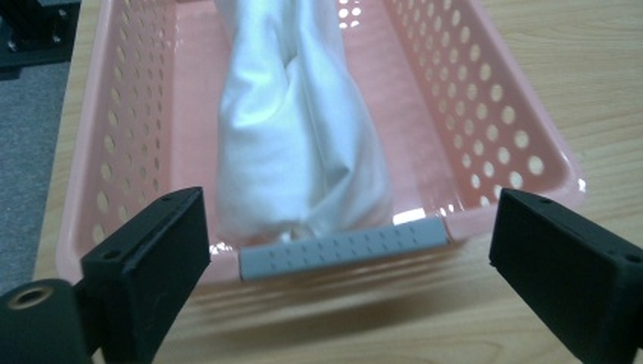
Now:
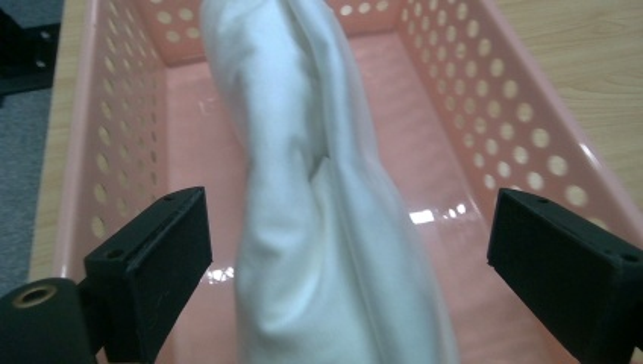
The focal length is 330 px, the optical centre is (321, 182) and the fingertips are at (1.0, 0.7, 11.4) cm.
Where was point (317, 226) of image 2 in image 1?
[285, 83]
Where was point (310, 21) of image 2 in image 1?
out of view
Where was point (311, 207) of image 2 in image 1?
[281, 70]
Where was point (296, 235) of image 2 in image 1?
[266, 77]
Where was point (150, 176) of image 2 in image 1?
[158, 88]
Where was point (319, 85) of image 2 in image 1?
out of view
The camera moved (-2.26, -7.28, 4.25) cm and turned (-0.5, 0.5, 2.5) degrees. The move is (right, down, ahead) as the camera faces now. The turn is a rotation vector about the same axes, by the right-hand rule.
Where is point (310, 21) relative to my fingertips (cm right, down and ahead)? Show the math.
Match in image 1: out of view, so can't triangulate
Estimated depth ≈ 15.6 cm
Right of the camera = (x - centre x) * depth / focal length = (310 - 321) * 15.6 / 330 = -0.5 cm
Down from the camera = (y - centre y) * depth / focal length = (21 - 182) * 15.6 / 330 = -7.6 cm
From the fingertips = (right, down, depth) - fingertips = (-0.5, -7.6, 15.6) - (1.0, 0.7, 11.4) = (-1.5, -8.3, 4.2) cm
If I closed now, would that point be between the fingertips? no
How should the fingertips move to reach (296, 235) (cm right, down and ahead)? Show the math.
Match in image 1: (266, 77)
Lens distortion: small
With the camera's turn undone = (266, 77) rotated by (0.5, -0.5, -2.5) degrees = (258, 76)
Disparity in y = 76 - 235 = -159 px
Pixels from centre = 76 - 182 = -106 px
Depth = (focal length * move down - pixels from centre * move ahead) / disparity = (330 * (-7.28) - (-106) * 4.25) / (-159) = (-2402.4 - (-450.5)) / (-159) = -1951.9 / (-159) = 12.3 cm
Right of the camera = (x - centre x) * depth / focal length = (296 - 321) * 12.3 / 330 = -0.9 cm
Down from the camera = (y - centre y) * depth / focal length = (235 - 182) * 12.3 / 330 = 2.0 cm
From the fingertips = (right, down, depth) - fingertips = (-0.9, 2.0, 12.3) - (1.0, 0.7, 11.4) = (-1.9, 1.3, 0.9) cm
If I closed now, would that point be between the fingertips? maybe
